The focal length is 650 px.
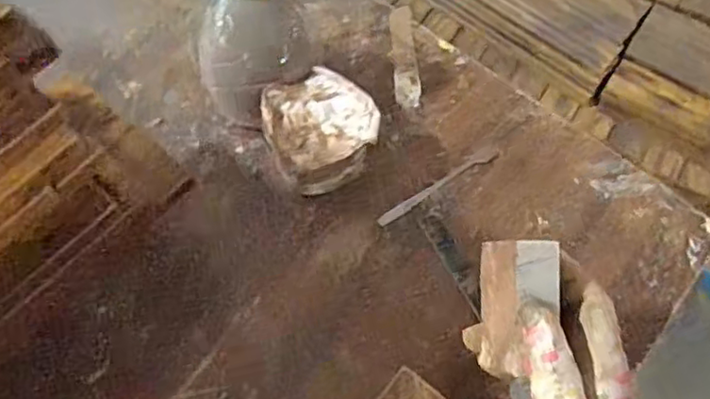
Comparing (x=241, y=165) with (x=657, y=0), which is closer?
(x=241, y=165)

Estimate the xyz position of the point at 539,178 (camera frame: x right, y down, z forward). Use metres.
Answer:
(0.146, -0.016, 0.512)

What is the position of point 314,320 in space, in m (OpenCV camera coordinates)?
(-0.028, 0.083, 0.447)

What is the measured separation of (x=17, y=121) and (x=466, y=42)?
3.699 feet

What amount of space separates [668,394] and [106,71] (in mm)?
1250

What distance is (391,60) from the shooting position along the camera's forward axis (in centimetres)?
55.1

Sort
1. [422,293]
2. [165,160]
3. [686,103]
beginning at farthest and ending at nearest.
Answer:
[686,103]
[422,293]
[165,160]

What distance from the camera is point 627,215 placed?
49.9 cm

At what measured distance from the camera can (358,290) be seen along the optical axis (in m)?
0.461

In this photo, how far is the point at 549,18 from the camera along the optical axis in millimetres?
1251

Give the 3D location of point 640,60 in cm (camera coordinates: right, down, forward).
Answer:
(53.9, -26.1, 121.7)

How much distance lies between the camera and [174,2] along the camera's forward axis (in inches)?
23.04

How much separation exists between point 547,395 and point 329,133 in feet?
0.799

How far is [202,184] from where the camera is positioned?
0.498 metres

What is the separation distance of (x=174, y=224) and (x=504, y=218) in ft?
0.811

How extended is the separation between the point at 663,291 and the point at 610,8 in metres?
0.939

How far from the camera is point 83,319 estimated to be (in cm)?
43.0

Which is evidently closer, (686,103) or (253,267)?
(253,267)

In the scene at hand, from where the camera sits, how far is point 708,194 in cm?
118.9

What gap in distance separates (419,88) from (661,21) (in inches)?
35.58

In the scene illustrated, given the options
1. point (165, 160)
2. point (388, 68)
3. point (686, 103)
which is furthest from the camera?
point (686, 103)

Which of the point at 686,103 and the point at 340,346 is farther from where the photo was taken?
the point at 686,103

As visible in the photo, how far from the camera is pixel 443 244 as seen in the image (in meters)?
0.482
